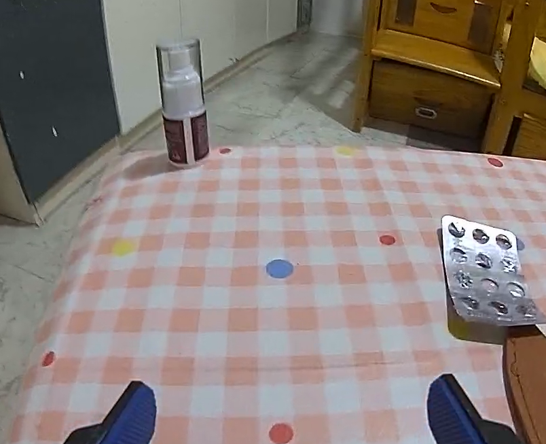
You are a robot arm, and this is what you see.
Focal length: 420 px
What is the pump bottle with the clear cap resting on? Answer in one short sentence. The bottle is on the checked tablecloth.
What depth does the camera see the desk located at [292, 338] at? Somewhere near 19.1 centimeters.
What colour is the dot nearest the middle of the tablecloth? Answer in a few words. Blue.
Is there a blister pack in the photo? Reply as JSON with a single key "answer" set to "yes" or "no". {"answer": "yes"}
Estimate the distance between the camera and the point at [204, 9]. Estimated at 140.1 centimeters.
